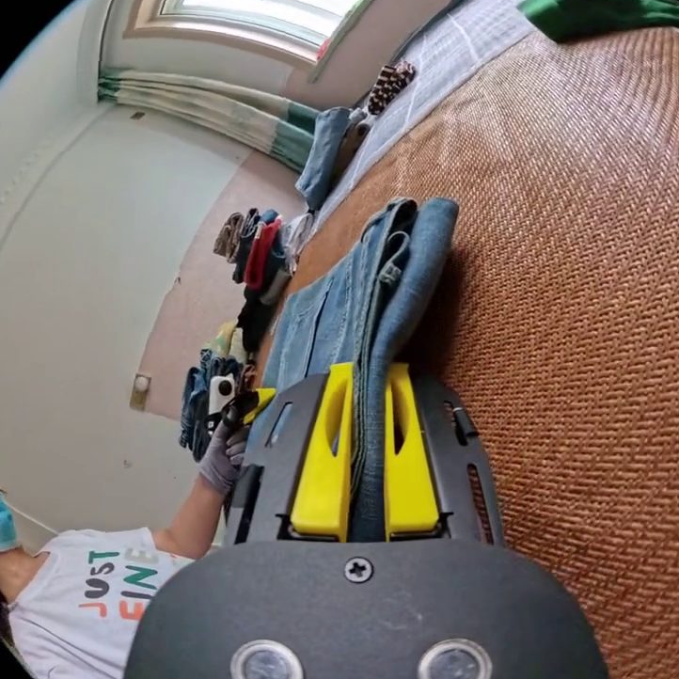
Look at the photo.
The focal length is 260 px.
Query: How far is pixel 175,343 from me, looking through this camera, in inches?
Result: 61.6 in
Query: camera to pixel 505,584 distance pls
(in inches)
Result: 1.2 in
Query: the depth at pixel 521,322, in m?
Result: 0.131 m
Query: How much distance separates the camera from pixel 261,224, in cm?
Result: 97.3 cm
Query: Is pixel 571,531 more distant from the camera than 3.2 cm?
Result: yes
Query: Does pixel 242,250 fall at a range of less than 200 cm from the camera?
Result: yes
